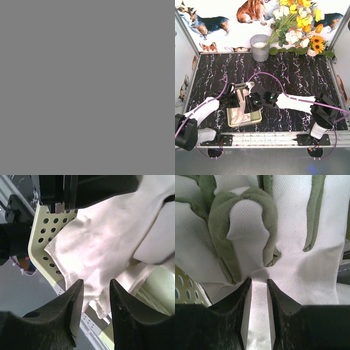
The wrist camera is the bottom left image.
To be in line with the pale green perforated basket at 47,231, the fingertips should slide 0.068 meters to the left.
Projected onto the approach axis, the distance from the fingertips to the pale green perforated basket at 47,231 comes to 0.096 meters.
